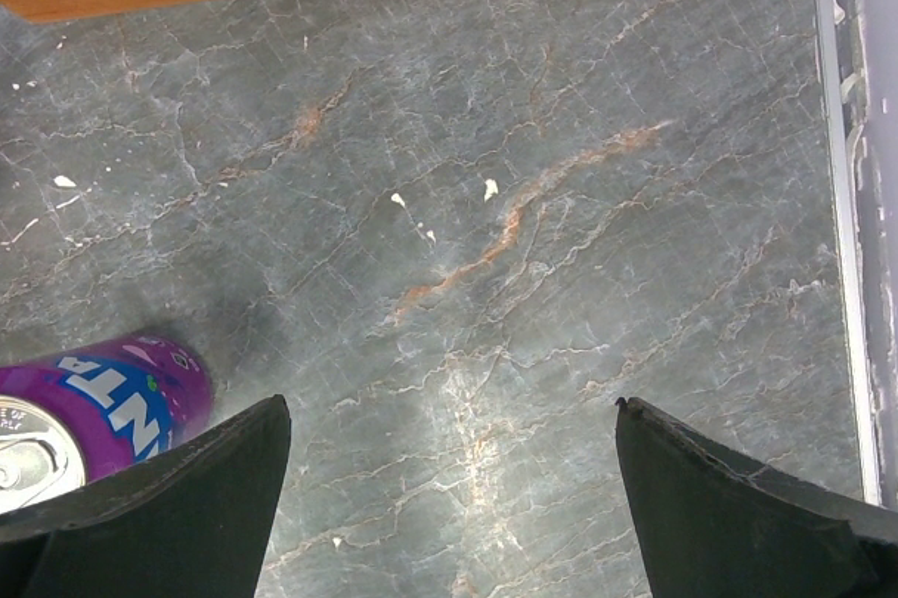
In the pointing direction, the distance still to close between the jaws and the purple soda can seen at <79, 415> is 21 mm.
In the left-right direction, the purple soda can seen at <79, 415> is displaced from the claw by 123 mm left.
